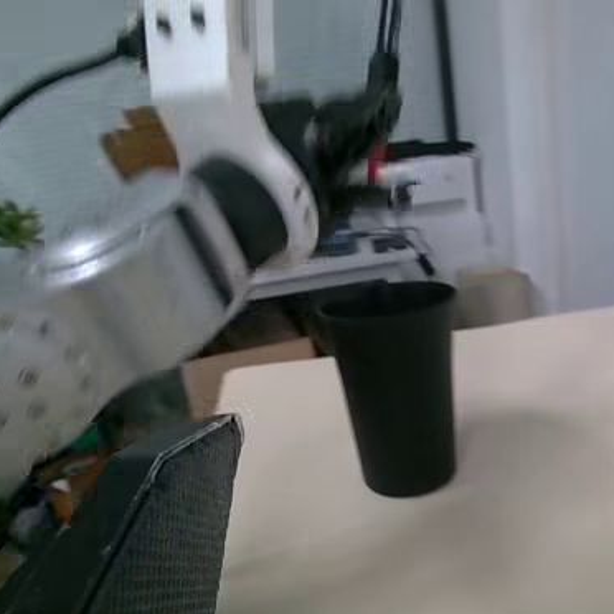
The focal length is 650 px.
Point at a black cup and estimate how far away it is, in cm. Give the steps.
Location: (398, 420)
Endpoints: (345, 390), (451, 390)
Size in pixels = 451 - 345 = 106 px
Physical size ~ 5.8 cm
Distance = focal length * physical size / size in pixels = 650 * 5.8 / 106 = 35.6 cm
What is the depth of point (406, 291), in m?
0.405
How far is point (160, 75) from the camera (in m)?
0.248
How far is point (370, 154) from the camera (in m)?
0.315
